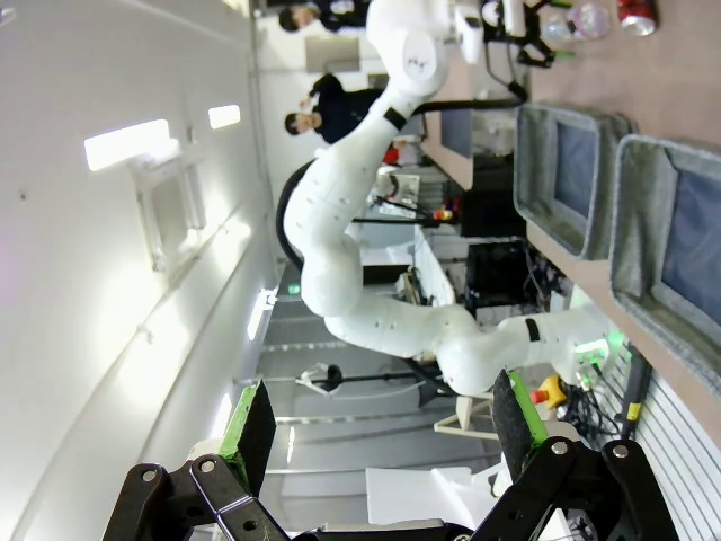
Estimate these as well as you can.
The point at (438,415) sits 3.87 meters from the camera.
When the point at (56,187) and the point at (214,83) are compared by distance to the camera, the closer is the point at (56,187).
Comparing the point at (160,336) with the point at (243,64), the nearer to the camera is the point at (160,336).
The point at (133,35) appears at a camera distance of 2.13 meters.
